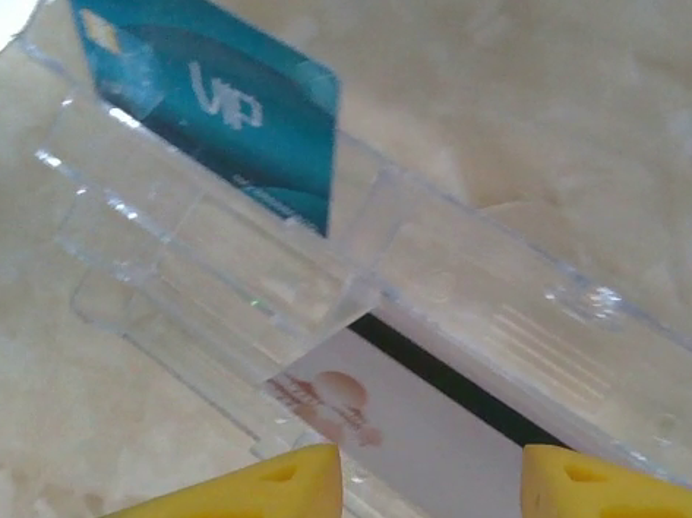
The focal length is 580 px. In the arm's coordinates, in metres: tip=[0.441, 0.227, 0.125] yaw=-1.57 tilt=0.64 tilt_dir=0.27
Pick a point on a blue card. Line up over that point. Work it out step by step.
Blue card: at (209, 106)
Where the gripper would land: (492, 410)
Gap right in the image ≈ -0.060 m
Gap up in the image ≈ 0.080 m
Image right, in the arm's axes = (cos(yaw), sin(yaw)) = (cos(-1.57), sin(-1.57)) = (0.001, -1.000)
Image up, in the arm's axes = (-sin(yaw), cos(yaw)) = (1.000, 0.001)
Move = gap right × image right + gap up × image up = -0.060 × (0.001, -1.000) + 0.080 × (1.000, 0.001) = (0.080, 0.060) m
Target = tip + move = (0.441, 0.227) + (0.080, 0.060) = (0.521, 0.287) m
Distance to move = √(0.080² + 0.060²) = 0.100 m
Lined up before the move (within 0.02 m)? 0.100 ≥ 0.02, so no
